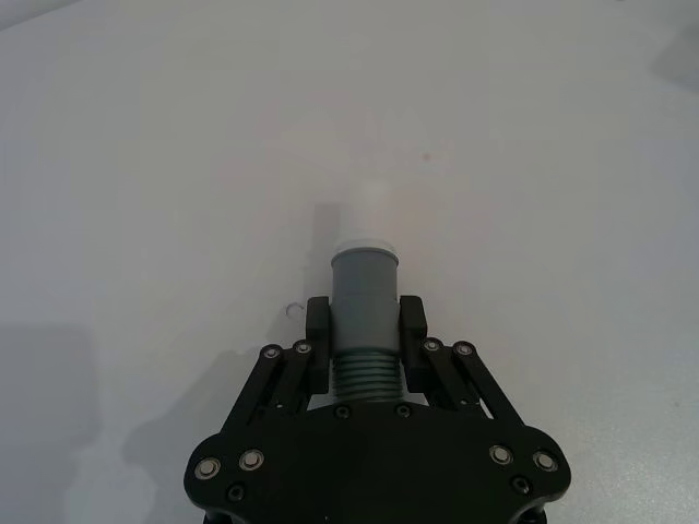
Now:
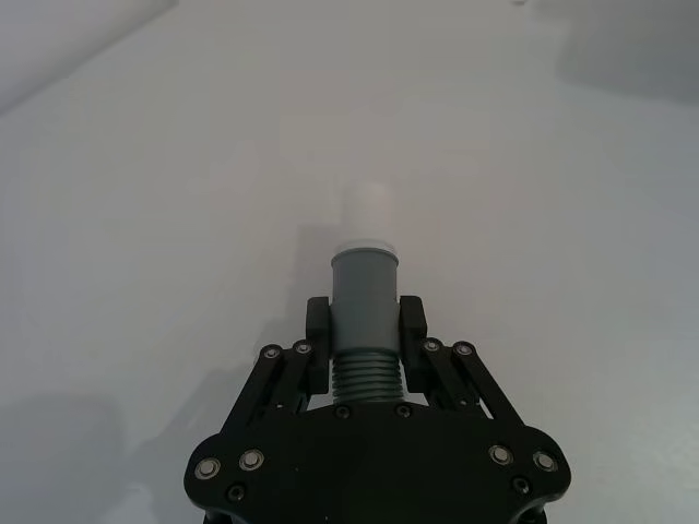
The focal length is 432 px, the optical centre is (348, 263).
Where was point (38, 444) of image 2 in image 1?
[47, 349]
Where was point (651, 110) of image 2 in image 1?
out of view
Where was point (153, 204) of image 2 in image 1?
[208, 127]
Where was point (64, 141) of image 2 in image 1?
[124, 47]
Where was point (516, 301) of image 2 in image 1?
[582, 299]
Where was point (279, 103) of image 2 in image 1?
[358, 50]
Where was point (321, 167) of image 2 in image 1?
[393, 123]
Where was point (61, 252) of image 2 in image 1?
[103, 158]
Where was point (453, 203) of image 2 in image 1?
[529, 186]
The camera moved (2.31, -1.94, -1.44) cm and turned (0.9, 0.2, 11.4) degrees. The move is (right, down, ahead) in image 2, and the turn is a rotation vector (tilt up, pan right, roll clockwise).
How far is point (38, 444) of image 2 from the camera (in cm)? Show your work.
In image 1: (47, 349)
Lens distortion: small
Corrected for the turn = (47, 349) rotated by (-0.9, -0.2, -11.4) degrees = (67, 415)
Shift in x = 67 - 38 = 29 px
Pixels from centre = 67 - 348 = -281 px
Depth = (focal length × move right - pixels from centre × move ahead) / shift = (432 × 2.31 - (-281) × (-1.44)) / 29 = (997.92 - 404.64) / 29 = 593.28 / 29 = 20.5 cm
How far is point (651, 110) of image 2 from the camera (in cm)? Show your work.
In image 1: out of view, so can't triangulate
Depth ≈ 24.0 cm
